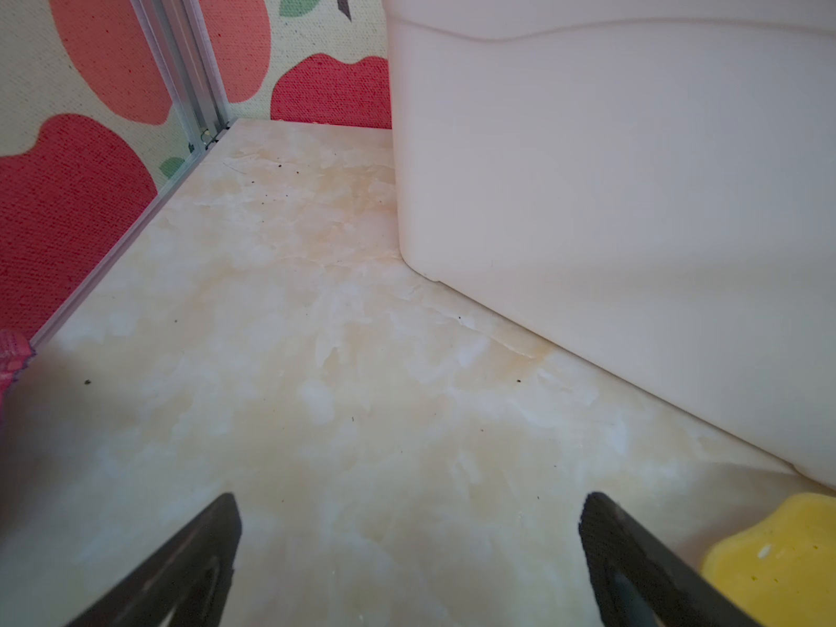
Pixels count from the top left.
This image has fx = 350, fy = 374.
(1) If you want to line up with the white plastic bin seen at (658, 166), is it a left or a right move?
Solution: Right!
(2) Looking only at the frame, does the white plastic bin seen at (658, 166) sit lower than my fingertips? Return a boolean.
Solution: False.
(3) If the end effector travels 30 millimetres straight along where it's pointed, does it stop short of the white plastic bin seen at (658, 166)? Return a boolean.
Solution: true
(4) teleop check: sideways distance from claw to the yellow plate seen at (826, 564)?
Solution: Roughly 6 inches right for the yellow plate seen at (826, 564).
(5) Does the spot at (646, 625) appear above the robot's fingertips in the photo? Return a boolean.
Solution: False.
